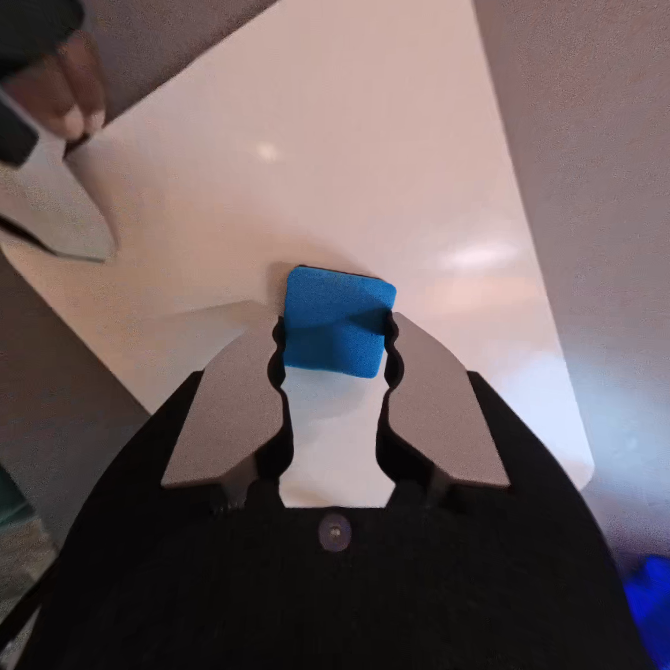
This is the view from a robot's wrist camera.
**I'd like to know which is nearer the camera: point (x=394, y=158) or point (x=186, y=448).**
point (x=186, y=448)

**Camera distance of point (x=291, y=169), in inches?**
approx. 5.1 inches

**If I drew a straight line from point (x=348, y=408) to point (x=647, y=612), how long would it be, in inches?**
approx. 11.3 inches

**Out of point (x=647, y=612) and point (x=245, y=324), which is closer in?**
point (x=245, y=324)

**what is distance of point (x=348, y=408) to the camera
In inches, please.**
approx. 6.8 inches

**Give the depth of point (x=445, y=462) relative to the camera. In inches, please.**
approx. 2.5 inches

